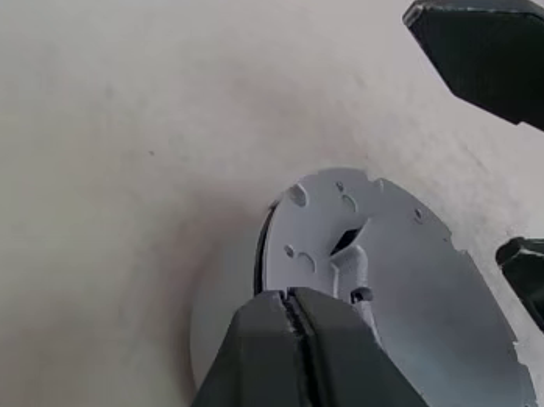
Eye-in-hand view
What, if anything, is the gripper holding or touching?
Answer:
A dark finger overlaps the edge of a grey, rounded part in the view, but it is not clear whether the gripper is touching or holding it.
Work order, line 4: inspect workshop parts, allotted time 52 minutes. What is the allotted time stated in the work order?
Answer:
The allotted time stated in the work order is 52 minutes.
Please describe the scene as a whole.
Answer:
A grey, rounded part with small holes, raised details and a notched edge is seen above a pale, slightly mottled surface. A whitish rounded shape is visible beside it, towards the bottom of the photo. Dark gripper fingers extend into the view from the bottom and from the right.
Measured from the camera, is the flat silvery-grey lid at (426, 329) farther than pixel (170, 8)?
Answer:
no
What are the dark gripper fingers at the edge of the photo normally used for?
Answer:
They are normally used for grasping and moving objects.
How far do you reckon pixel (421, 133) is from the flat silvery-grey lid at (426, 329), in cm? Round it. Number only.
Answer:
15
